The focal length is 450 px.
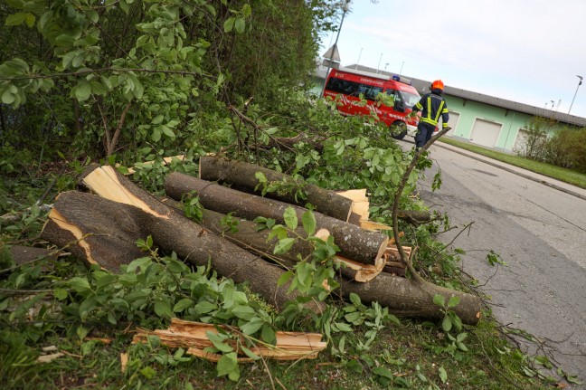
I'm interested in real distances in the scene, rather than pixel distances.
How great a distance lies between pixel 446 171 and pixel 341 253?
10.3m

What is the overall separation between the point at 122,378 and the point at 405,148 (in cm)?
1509

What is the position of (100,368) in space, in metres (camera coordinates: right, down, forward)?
(-0.89, 0.81, 2.08)

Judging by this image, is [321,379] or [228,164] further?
[228,164]

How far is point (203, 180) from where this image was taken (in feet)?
12.6

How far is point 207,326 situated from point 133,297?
0.43m

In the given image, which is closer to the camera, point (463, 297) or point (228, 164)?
point (463, 297)

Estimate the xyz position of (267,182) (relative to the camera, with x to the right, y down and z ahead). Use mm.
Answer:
(-207, -102, 3588)

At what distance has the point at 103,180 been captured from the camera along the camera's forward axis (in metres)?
3.23

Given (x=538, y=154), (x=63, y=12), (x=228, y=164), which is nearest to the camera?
(x=63, y=12)

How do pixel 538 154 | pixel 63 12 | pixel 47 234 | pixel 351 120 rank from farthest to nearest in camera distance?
pixel 538 154 → pixel 351 120 → pixel 47 234 → pixel 63 12

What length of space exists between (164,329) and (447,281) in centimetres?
263

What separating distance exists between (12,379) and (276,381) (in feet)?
3.84

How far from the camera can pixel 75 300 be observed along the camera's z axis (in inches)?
97.1

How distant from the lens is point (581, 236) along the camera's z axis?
294 inches

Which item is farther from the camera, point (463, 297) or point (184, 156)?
point (184, 156)

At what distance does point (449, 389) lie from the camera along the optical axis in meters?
2.62

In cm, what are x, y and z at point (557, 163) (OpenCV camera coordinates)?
(1609, -193, 2716)

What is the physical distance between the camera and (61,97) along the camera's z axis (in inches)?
201

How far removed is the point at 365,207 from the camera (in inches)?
149

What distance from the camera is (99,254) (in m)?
2.77

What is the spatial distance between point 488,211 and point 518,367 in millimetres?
5308

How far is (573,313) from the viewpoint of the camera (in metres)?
4.12
